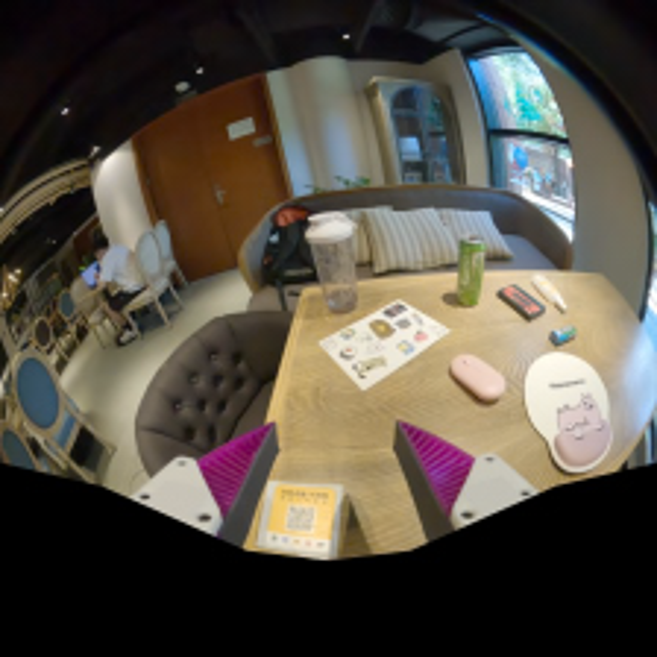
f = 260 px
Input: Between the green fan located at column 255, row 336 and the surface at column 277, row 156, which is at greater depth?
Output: No green fan in view
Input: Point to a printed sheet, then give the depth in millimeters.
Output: column 379, row 344, 467 mm
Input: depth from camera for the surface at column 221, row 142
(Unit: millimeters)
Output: Approx. 2241 mm
